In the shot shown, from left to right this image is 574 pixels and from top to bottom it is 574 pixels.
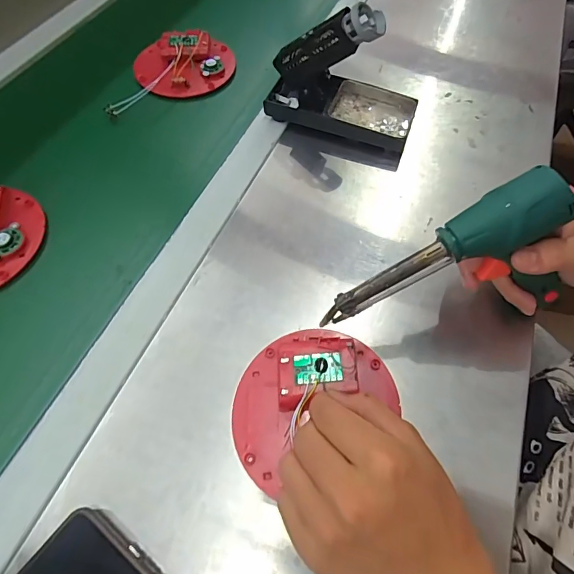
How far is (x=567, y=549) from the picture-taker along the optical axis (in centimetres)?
27.0

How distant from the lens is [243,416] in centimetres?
33.2

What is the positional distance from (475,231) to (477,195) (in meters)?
0.196

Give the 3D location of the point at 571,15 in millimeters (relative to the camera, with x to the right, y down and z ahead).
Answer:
(634, -604, 798)

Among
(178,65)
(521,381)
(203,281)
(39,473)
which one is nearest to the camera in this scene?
(39,473)

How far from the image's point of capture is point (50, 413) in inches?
13.54

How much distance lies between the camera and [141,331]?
37.7cm

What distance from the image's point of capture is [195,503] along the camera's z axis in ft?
1.043

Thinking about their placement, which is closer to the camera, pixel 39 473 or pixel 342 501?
pixel 342 501

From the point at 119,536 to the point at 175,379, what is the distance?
0.325 feet

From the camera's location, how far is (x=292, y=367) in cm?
32.7

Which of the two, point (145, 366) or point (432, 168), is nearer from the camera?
point (145, 366)

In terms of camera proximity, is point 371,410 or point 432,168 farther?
point 432,168

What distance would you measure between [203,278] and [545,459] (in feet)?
1.044

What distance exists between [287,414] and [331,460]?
0.078m

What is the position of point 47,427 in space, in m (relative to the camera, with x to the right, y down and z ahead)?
(-0.168, 0.095, 0.342)

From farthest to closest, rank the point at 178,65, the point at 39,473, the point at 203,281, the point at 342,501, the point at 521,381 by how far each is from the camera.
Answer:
the point at 178,65, the point at 521,381, the point at 203,281, the point at 39,473, the point at 342,501

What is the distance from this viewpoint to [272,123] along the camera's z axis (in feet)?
1.564

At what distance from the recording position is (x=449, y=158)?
441mm

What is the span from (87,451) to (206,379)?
8.8cm

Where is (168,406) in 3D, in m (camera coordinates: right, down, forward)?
(-0.085, 0.085, 0.343)

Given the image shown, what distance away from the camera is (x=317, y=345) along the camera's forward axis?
1.102 feet

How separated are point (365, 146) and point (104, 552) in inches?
15.87
